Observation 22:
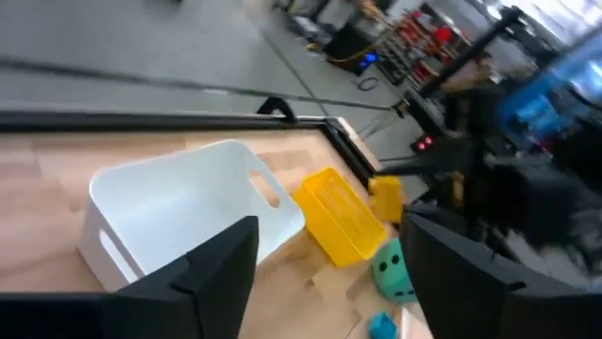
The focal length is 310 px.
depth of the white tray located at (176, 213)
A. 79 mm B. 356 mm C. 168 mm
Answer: B.
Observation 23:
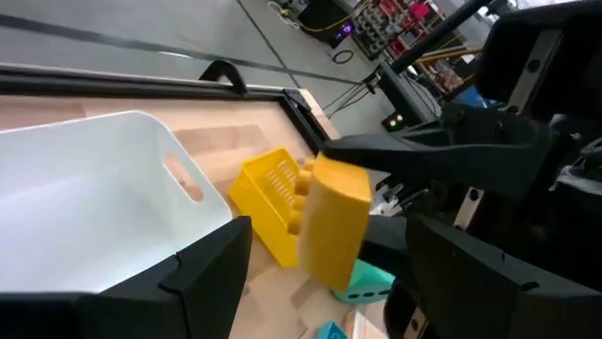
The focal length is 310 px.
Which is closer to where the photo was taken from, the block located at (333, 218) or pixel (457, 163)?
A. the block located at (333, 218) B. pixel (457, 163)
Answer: A.
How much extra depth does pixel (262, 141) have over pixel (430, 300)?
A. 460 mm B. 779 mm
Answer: A.
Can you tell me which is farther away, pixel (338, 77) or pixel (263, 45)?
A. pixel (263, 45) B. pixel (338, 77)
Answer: B.
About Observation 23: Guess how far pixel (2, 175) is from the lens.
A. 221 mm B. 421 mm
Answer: A.
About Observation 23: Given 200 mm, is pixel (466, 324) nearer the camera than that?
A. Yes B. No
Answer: A.
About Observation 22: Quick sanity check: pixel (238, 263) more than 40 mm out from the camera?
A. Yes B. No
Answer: A.
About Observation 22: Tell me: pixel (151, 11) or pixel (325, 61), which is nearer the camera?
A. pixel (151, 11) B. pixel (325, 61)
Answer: A.
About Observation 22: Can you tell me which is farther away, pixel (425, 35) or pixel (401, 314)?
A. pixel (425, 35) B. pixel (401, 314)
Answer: A.
